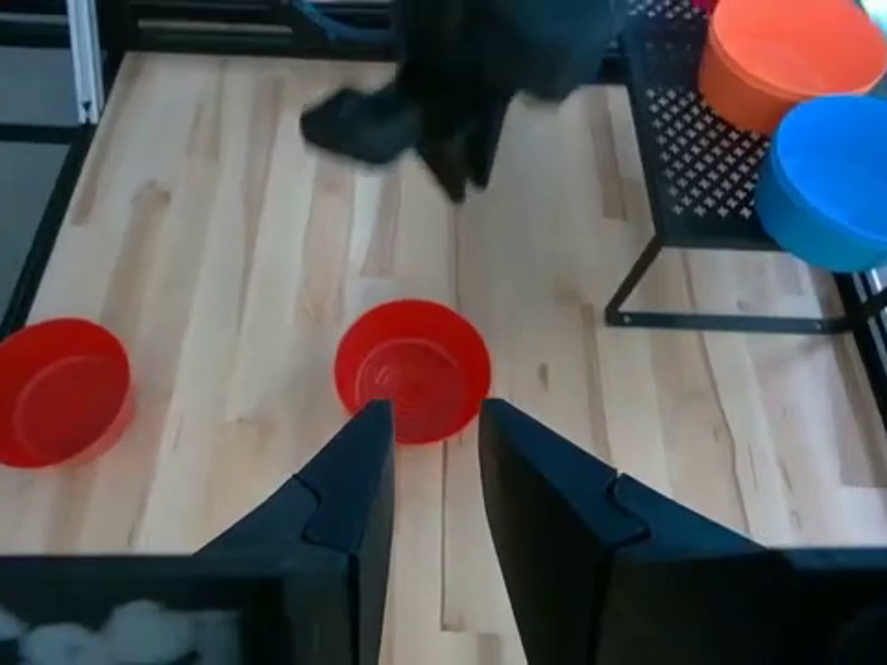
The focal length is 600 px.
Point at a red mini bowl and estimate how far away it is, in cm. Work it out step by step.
Location: (48, 403)
Endpoints: (30, 325), (64, 461)
Size in the image = √((64 − 30)² + (461 − 325)²) = 140 px
Real size ≈ 10.9 cm
Depth = focal length × real size ÷ size in the image = 600 × 10.9 ÷ 140 = 46.7 cm
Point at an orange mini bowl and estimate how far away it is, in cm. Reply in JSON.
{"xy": [795, 52], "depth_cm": 43.3}
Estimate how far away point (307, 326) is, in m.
0.521
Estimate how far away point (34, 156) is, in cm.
167.7
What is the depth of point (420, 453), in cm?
47.2
